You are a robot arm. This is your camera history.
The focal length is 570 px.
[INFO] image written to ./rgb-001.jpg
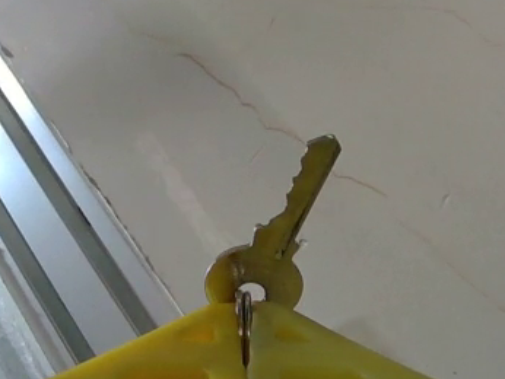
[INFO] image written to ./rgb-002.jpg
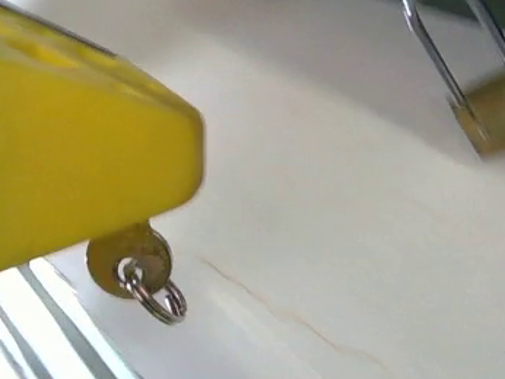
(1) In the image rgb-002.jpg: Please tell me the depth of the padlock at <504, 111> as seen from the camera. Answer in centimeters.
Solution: From the lens, the padlock at <504, 111> is about 20.3 cm away.
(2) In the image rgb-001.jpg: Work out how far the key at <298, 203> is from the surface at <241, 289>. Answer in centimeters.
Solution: The distance of the key at <298, 203> from the surface at <241, 289> is about 1.6 cm.
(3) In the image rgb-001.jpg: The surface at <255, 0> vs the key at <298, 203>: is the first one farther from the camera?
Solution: Yes
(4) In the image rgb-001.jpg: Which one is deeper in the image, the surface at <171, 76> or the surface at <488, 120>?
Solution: Looking at the surface at <488, 120> and the surface at <171, 76>, the one further back is the surface at <171, 76>.
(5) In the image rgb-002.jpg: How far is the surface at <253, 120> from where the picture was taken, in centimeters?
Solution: The surface at <253, 120> lies at roughly 27.7 cm from the camera.
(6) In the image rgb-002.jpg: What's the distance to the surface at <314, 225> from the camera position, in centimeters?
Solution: The picture puts the surface at <314, 225> at a depth of 25.4 cm.
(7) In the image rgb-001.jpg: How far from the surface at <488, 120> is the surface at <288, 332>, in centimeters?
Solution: A string stretched from the surface at <288, 332> to the surface at <488, 120> would measure 13.1 cm.
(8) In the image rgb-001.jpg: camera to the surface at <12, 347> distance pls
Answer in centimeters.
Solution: The surface at <12, 347> is at a depth of 24.1 cm.
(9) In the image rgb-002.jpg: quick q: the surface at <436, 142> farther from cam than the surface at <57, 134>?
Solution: Yes
